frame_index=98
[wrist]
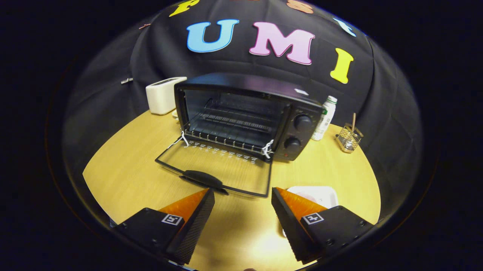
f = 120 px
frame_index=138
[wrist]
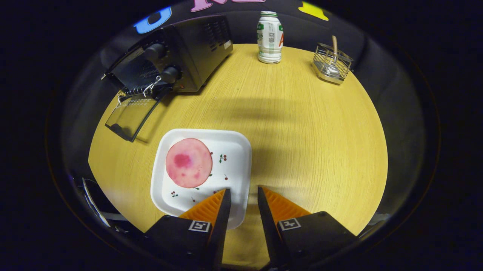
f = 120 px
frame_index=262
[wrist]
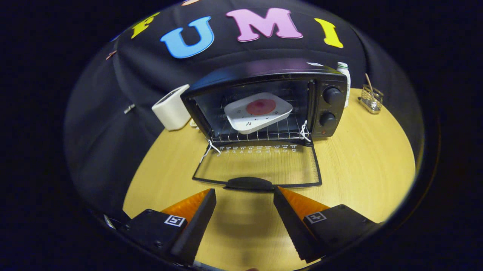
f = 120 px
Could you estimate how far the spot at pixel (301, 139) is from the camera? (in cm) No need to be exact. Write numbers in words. twenty-six centimetres
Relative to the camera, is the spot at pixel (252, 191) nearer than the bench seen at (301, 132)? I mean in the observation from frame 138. yes
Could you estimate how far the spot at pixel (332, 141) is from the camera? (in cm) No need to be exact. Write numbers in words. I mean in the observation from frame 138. eighteen centimetres
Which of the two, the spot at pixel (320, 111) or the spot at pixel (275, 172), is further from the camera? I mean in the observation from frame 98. the spot at pixel (275, 172)
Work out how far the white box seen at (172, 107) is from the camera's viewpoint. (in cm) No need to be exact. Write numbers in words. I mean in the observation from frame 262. forty-one centimetres
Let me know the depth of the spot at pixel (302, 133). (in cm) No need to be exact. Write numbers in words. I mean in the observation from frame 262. twenty-four centimetres
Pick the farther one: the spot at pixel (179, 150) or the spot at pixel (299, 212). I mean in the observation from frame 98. the spot at pixel (179, 150)
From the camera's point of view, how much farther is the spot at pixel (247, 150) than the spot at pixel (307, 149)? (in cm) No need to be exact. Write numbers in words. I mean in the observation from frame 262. four centimetres
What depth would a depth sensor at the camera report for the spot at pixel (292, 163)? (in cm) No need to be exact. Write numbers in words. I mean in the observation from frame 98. thirty-four centimetres
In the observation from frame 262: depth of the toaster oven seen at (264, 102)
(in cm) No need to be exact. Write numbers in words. thirty-three centimetres
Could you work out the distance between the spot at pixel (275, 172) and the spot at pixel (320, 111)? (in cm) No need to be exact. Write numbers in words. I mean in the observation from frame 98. twenty-one centimetres
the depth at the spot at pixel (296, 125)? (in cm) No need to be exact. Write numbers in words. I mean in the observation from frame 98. twenty-four centimetres
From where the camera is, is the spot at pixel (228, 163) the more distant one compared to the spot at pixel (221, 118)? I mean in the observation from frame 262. no
